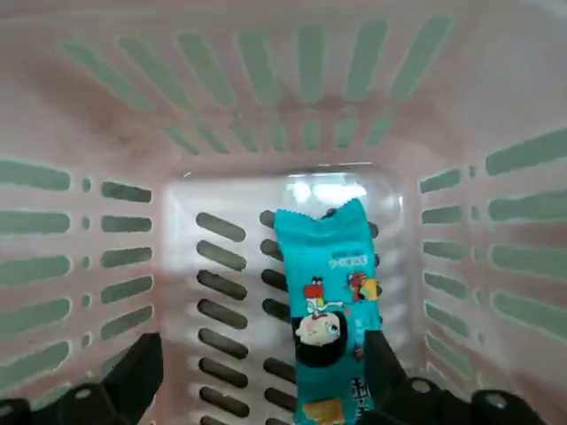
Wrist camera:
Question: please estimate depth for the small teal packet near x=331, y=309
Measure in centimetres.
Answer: 17.4

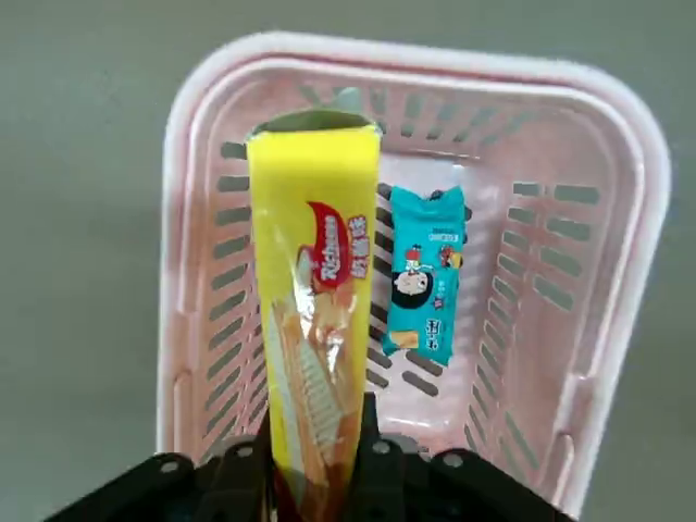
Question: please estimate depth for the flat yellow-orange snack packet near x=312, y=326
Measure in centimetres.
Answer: 9.9

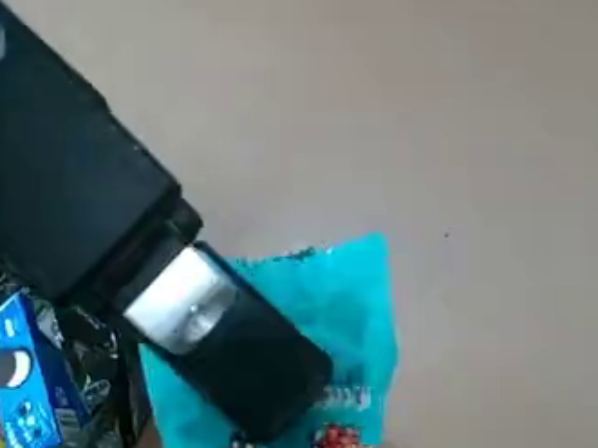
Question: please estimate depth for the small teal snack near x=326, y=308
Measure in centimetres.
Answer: 13.8

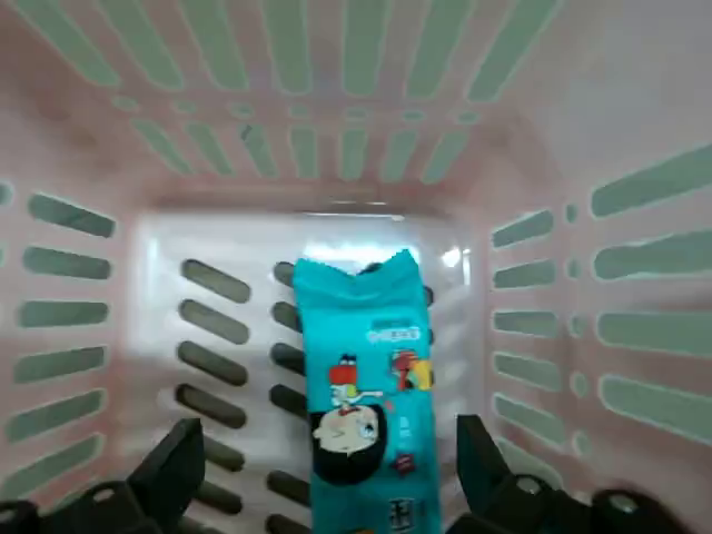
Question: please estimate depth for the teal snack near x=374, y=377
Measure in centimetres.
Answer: 15.6

